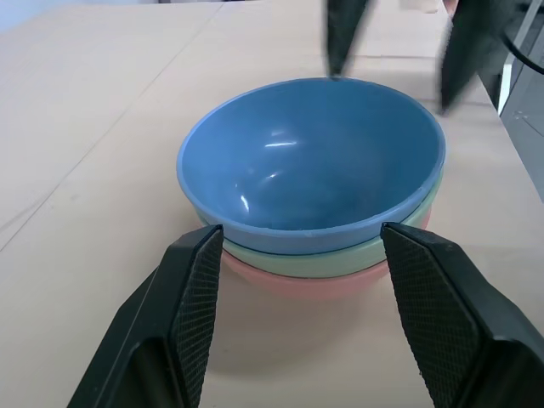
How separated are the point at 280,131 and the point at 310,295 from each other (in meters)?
0.116

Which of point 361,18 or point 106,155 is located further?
point 106,155

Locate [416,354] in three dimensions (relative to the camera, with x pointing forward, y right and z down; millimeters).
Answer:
(81, 35, 36)

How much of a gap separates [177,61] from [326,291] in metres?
0.422

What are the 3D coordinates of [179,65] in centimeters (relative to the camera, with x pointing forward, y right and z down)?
(45.6, -12.6, -19.1)

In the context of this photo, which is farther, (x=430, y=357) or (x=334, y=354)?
(x=334, y=354)

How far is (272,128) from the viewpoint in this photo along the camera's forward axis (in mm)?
229

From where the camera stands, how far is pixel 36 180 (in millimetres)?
307

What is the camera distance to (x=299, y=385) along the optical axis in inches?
6.26

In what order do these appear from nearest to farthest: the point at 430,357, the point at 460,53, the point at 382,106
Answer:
the point at 430,357 → the point at 460,53 → the point at 382,106

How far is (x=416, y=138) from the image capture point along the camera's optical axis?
0.594ft

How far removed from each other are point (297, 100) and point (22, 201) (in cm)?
25.3

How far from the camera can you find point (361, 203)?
21.5 centimetres

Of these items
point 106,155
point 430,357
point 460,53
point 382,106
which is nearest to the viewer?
point 430,357

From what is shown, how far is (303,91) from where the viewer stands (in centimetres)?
21.3

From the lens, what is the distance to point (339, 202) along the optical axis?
0.221m

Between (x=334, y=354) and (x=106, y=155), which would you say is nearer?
(x=334, y=354)

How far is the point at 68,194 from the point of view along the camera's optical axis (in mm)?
288

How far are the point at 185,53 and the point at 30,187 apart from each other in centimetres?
29.0

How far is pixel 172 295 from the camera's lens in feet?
0.212

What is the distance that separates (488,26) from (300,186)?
135mm

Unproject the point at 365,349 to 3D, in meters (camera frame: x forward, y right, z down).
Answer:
(0.166, 0.047, 0.072)

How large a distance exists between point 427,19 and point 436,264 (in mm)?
518
